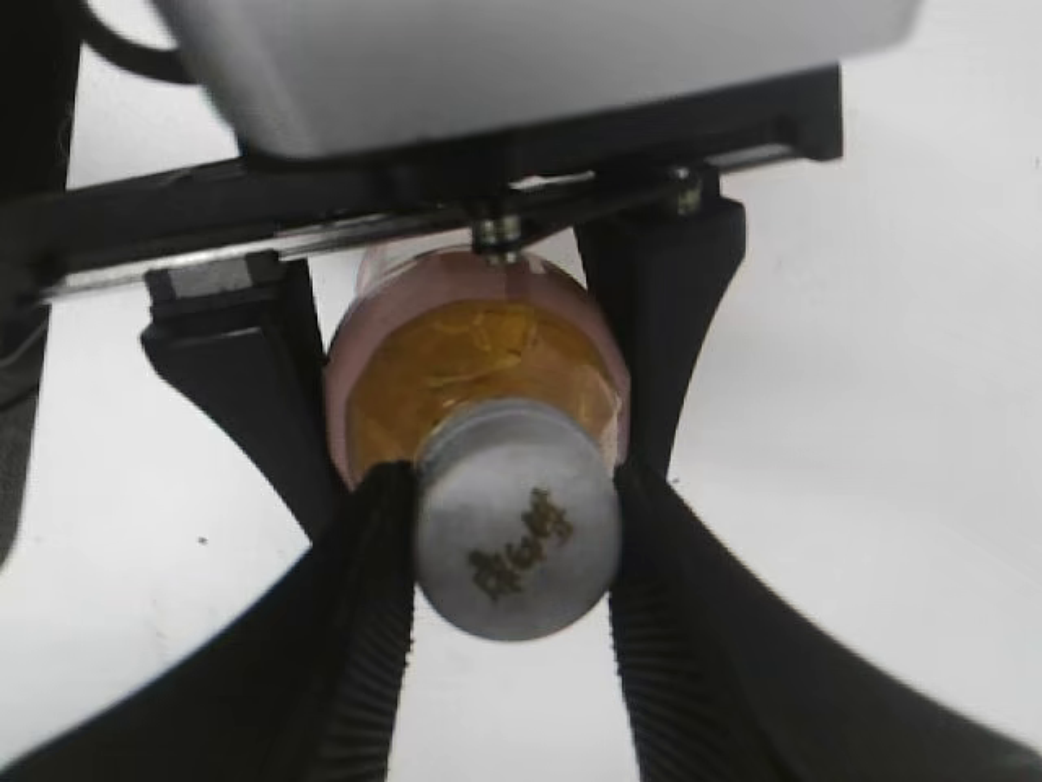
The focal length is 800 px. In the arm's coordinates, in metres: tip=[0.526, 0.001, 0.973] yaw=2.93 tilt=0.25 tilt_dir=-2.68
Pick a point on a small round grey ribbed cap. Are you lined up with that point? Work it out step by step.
Small round grey ribbed cap: at (516, 525)
Going straight down, the gripper lands at: (517, 528)
Offset right in the picture ≈ -0.004 m
Offset up in the picture ≈ 0.008 m
Picture right, in the arm's axes = (cos(yaw), sin(yaw)) = (cos(2.93), sin(2.93)) = (-0.978, 0.210)
Picture up, in the arm's axes = (-sin(yaw), cos(yaw)) = (-0.210, -0.978)
Move = offset right × picture right + offset up × picture up = -0.004 × (-0.978, 0.210) + 0.008 × (-0.210, -0.978) = (0.002, -0.009) m
New position = tip + move = (0.526, 0.001) + (0.002, -0.009) = (0.528, -0.008) m
Distance to move = √(0.002² + (-0.009)²) = 0.009 m
Lined up (within 0.02 m)? 0.009 < 0.02, so yes
